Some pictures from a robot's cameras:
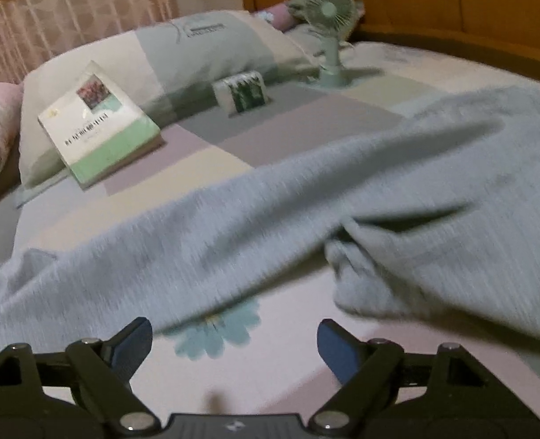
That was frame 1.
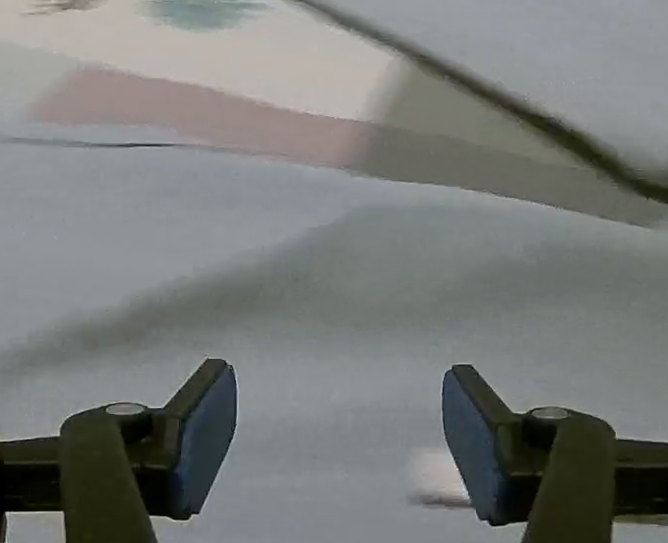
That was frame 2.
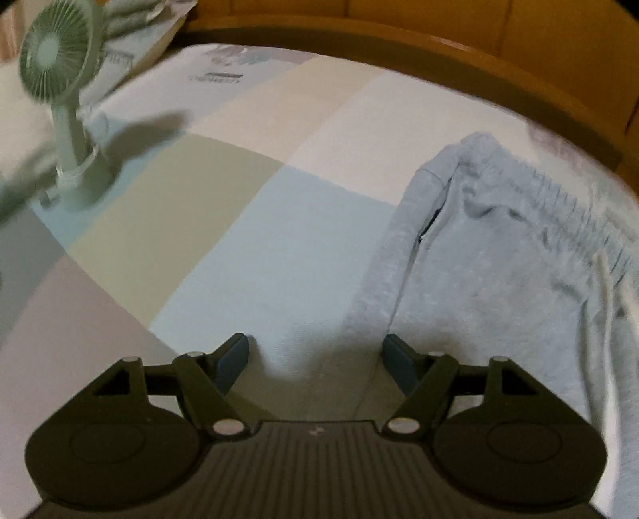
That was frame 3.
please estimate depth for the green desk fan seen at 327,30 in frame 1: 0.553 meters.
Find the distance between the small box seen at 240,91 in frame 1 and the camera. About 0.536 meters from the camera.
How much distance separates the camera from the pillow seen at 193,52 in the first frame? Looks like 0.597 meters.
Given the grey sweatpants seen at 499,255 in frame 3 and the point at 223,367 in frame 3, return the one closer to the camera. The point at 223,367 in frame 3, by the look of it.
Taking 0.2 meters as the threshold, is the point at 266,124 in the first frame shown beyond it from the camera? Yep.
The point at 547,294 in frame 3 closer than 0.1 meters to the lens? Nope.
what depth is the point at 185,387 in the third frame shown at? Maybe 0.078 meters.
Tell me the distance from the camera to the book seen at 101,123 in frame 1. The camera is 0.516 meters from the book seen at 101,123 in frame 1.
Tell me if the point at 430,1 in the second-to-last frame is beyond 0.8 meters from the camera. Nope.
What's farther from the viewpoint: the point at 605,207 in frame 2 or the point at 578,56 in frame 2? I think the point at 578,56 in frame 2.
